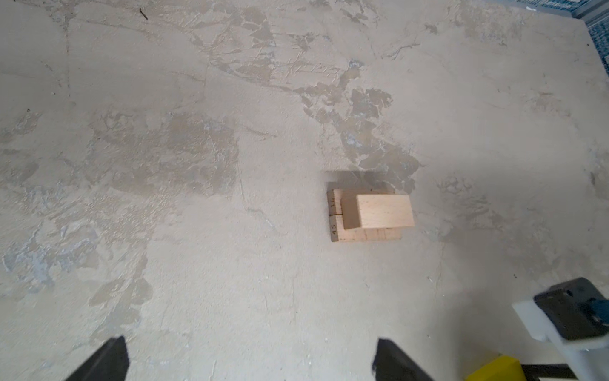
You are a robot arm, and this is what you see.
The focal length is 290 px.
Of the two, the spot at pixel (x=135, y=267) and the spot at pixel (x=475, y=345), the one nearest the camera is the spot at pixel (x=135, y=267).
Seen from the camera, the spot at pixel (x=480, y=72) lies at a depth of 47.3 cm.
The spot at pixel (x=170, y=362) lies at roughly 23.0 cm from the camera.
Between the spot at pixel (x=582, y=168) and the spot at pixel (x=152, y=327), the one lying at greater depth is the spot at pixel (x=582, y=168).
